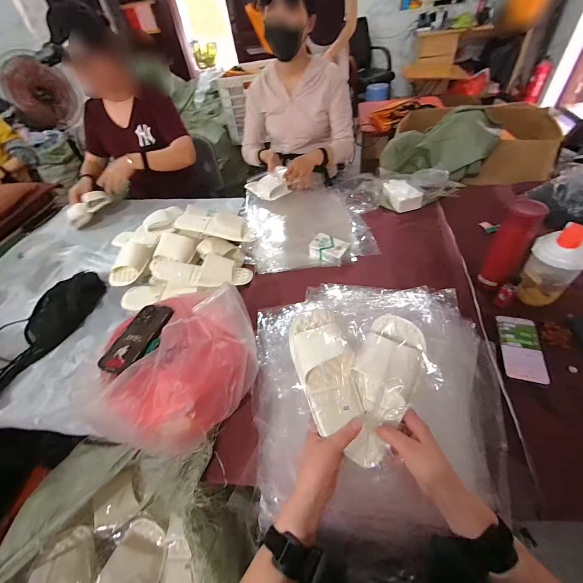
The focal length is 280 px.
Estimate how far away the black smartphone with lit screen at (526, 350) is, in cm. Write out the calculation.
Endpoints: (496, 316), (549, 384)
Actual span ≈ 17.9 cm
Span in pixels = √((549 − 496)² + (384 − 316)²) = 86 px
Depth = focal length × actual span / span in pixels = 280 × 17.9 / 86 = 58.3 cm
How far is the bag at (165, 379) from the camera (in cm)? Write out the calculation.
Endpoints: (236, 287), (100, 436)
Actual span ≈ 41.0 cm
Span in pixels = √((236 − 100)² + (436 − 287)²) = 202 px
Depth = focal length × actual span / span in pixels = 280 × 41.0 / 202 = 56.8 cm
